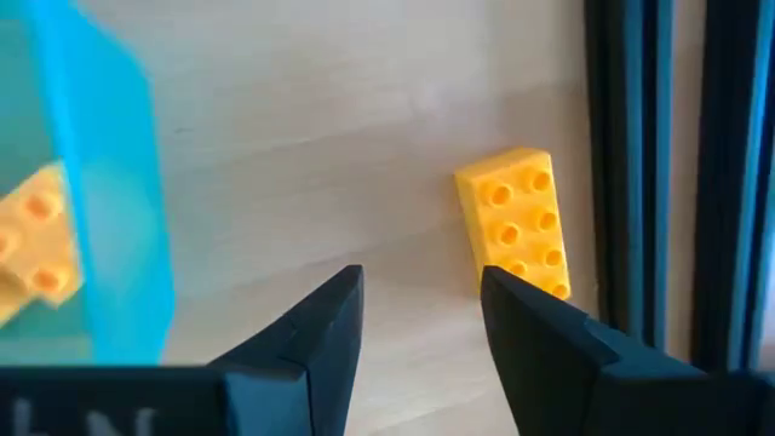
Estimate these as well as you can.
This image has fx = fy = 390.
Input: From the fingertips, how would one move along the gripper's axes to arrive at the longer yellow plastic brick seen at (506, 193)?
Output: It's 0.034 metres right, 0.013 metres up and 0.045 metres forward.
